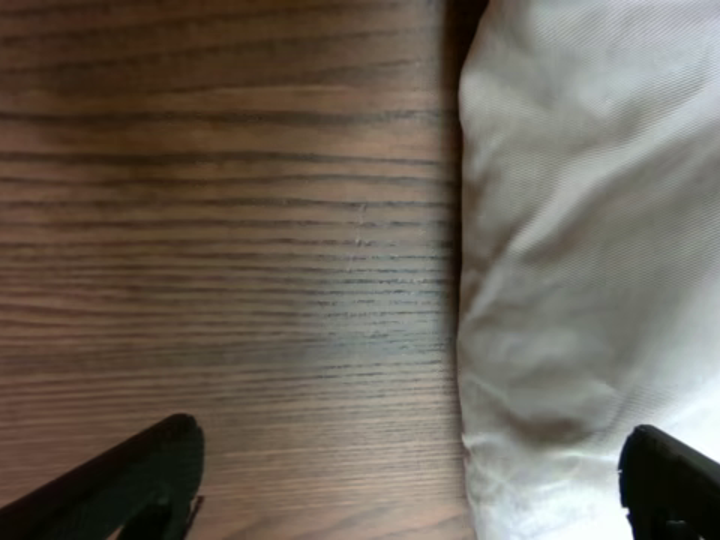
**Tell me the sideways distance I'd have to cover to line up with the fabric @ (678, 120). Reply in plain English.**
70mm right, roughly.

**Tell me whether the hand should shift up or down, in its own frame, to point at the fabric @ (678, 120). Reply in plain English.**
Move the gripper up.

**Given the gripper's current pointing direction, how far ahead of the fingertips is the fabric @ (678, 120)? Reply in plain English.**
It's 60mm.

